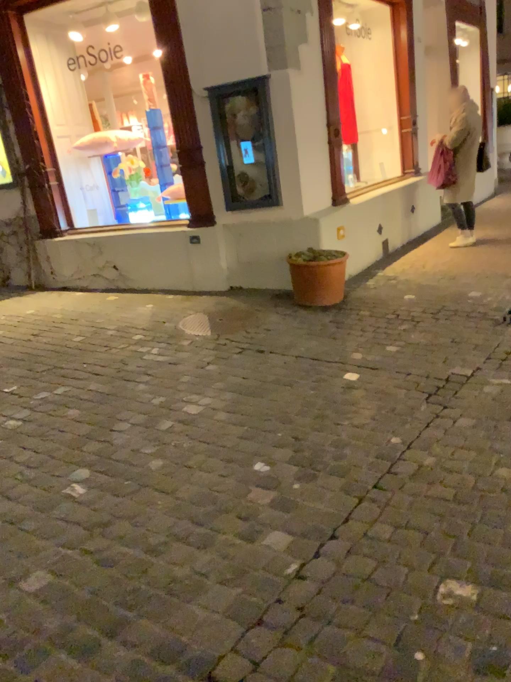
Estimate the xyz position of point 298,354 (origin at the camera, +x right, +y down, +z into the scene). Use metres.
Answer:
(0.29, 0.14, 3.68)

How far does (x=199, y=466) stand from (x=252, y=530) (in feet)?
1.75

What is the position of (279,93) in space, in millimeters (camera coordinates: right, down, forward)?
(214, -2045, 4730)

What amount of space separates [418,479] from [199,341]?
87.4 inches

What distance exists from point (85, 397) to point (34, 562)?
1451 mm

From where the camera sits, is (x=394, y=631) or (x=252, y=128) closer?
(x=394, y=631)

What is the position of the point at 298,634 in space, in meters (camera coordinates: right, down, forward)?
(0.13, 0.87, 1.60)

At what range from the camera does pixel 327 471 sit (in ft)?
7.84

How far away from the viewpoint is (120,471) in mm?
2531

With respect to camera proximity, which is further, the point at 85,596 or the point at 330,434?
the point at 330,434

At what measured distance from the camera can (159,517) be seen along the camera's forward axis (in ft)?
7.17

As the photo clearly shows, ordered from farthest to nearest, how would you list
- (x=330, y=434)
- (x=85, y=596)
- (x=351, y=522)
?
(x=330, y=434)
(x=351, y=522)
(x=85, y=596)

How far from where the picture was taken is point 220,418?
293 centimetres

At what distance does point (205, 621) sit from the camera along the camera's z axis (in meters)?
1.69

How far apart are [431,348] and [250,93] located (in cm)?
274

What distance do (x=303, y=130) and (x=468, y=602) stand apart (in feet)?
13.6

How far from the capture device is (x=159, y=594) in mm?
1801

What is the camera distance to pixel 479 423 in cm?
262

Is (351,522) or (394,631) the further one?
(351,522)

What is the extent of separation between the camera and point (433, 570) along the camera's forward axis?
1.75 metres

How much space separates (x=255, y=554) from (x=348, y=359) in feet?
5.89

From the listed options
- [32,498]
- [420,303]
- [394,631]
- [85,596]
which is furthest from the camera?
[420,303]

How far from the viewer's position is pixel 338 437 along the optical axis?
2660 mm
